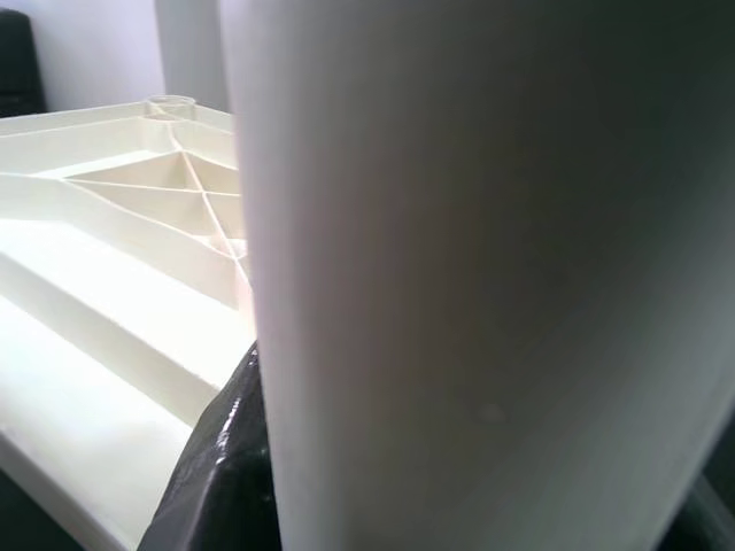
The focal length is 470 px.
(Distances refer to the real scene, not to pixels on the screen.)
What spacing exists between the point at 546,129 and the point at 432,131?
15 millimetres

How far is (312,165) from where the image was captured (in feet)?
0.225

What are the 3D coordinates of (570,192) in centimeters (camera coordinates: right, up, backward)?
(2.7, 1.0, -6.1)

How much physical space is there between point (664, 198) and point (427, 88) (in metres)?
0.035

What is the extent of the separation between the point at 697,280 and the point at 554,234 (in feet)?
0.077

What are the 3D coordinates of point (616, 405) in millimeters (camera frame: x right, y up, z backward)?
(39, -21, -72)

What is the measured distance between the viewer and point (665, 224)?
63 millimetres

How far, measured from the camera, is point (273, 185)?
2.92 inches

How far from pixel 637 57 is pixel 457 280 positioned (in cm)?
3.6

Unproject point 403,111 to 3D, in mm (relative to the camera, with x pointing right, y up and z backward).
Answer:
(5, 21, -63)

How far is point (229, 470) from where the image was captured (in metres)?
0.065

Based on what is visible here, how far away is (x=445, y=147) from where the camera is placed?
62mm

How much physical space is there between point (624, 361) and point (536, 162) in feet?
0.109

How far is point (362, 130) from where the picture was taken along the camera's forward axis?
0.212ft

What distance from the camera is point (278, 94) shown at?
0.068 m

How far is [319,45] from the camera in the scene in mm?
63

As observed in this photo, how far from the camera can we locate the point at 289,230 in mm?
74
